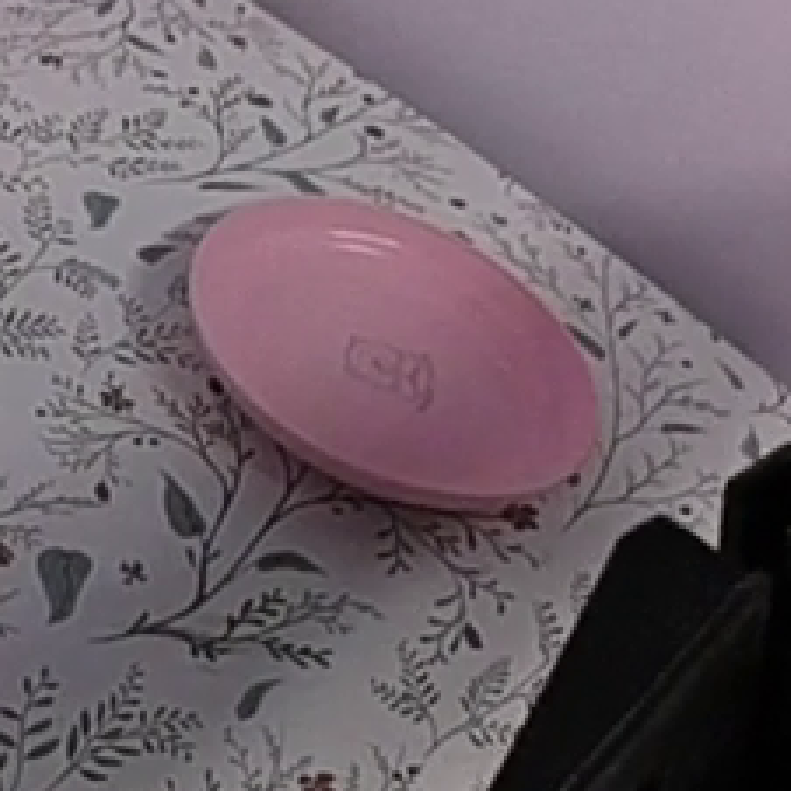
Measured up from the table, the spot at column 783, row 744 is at 0.21 m.
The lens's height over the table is 0.33 m.
